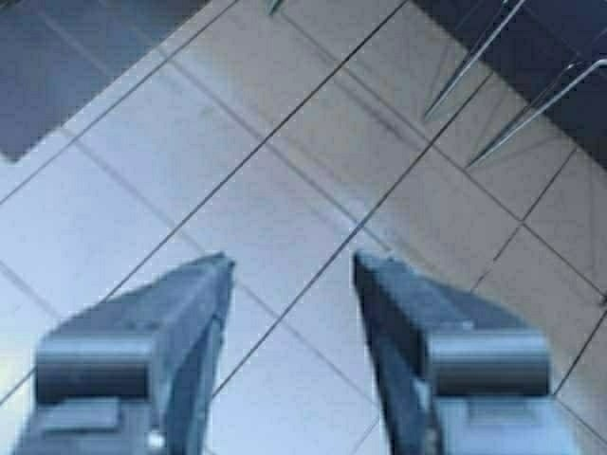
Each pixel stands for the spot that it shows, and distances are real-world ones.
[INFO] the point at x=137, y=36 → the point at x=365, y=382 length: 91 cm
[INFO] d(the point at x=545, y=64, the point at x=65, y=314): 125 cm
[INFO] the point at x=545, y=64 depth value: 155 cm
[INFO] the point at x=365, y=382 depth value: 133 cm
[INFO] dist the point at x=421, y=211 to the point at x=325, y=299: 29 cm
